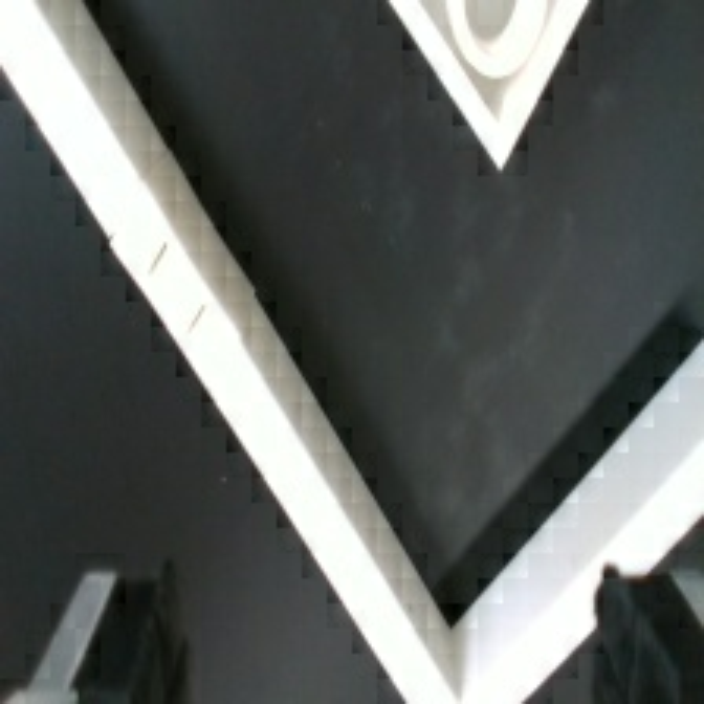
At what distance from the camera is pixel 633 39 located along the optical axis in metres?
0.203

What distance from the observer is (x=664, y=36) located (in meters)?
0.203

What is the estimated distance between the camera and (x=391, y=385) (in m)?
0.241

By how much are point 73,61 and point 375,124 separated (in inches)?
4.61

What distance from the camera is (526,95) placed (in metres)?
0.179

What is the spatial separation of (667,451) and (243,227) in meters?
0.199

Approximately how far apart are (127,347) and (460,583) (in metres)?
0.182

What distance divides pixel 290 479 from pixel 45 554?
0.481 ft

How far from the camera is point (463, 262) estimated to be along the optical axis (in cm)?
22.6

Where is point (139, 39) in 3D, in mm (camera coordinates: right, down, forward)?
(-90, -71, 206)

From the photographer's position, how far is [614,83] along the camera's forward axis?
0.207m

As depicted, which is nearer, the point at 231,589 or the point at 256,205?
the point at 256,205

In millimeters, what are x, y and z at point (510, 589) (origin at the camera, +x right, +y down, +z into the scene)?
(79, 70, 256)

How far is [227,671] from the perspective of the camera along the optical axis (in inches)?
11.18

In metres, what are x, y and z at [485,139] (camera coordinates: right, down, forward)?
(0.047, -0.043, 0.182)

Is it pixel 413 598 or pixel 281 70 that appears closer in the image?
pixel 281 70

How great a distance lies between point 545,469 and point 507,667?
0.190 ft

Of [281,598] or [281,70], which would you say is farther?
[281,598]

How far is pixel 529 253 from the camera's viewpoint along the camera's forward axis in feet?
0.736

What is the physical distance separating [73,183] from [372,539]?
16.2 cm

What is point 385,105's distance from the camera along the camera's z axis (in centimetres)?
21.0
